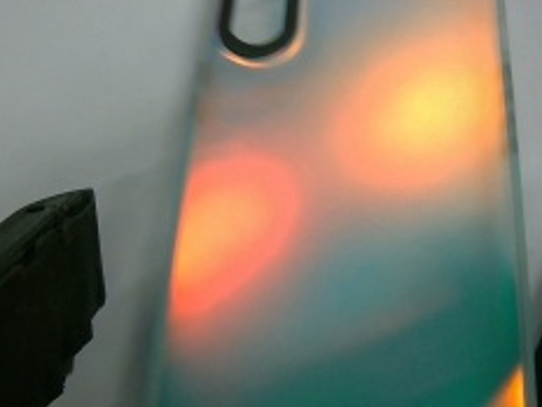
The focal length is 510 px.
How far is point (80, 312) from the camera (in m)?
0.086
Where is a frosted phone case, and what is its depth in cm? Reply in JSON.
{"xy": [342, 356], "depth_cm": 9.2}
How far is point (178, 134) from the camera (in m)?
0.125
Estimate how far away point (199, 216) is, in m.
0.116
